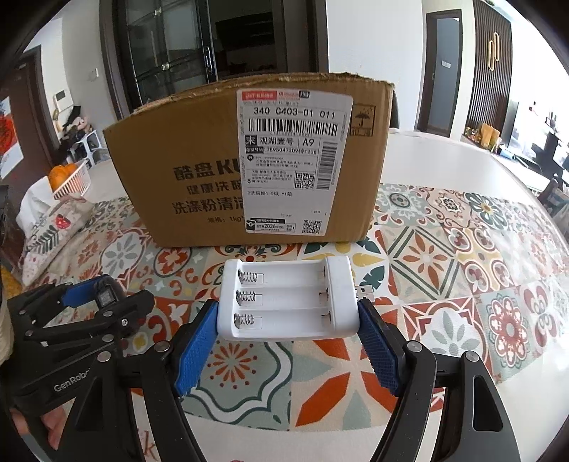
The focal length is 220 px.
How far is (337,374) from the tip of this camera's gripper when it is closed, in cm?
6.9

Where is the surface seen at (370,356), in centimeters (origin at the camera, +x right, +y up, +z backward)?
(3.9, -5.3, -8.9)

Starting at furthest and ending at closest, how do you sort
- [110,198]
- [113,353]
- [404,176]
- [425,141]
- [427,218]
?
[425,141], [110,198], [404,176], [427,218], [113,353]

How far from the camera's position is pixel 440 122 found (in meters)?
2.518

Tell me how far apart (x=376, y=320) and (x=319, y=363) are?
0.256ft

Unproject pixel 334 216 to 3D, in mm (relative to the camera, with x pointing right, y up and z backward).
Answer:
(42, 25, -192)

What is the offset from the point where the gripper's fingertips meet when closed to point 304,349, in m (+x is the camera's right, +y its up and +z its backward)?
(0.012, -0.043, -0.024)

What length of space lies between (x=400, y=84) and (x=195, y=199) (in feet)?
4.879

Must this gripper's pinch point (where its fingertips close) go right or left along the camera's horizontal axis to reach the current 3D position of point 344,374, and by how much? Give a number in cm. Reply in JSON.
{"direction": "right", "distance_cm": 4.0}

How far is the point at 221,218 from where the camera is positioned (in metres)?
0.194

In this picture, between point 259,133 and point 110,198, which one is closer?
point 259,133

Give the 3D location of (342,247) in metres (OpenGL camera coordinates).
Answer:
(0.056, -0.003, -0.220)

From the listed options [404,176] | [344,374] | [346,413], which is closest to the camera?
[346,413]

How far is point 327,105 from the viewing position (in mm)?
120

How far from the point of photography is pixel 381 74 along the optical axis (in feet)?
3.100

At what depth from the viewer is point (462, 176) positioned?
1.056ft

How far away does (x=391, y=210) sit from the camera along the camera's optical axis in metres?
0.256

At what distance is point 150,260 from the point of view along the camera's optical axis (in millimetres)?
223

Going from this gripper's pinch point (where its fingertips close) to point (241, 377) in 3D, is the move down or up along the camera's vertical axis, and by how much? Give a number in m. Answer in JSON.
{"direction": "down", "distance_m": 0.063}

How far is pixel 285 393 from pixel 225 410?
0.046 metres

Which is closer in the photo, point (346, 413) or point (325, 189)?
point (346, 413)

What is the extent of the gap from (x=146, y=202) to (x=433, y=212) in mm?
343

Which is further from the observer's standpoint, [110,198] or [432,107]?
[432,107]

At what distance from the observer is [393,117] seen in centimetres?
58.4

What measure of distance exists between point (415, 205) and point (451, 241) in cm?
7.3

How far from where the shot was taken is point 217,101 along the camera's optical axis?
116 millimetres

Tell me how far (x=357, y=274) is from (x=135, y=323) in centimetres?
19.3
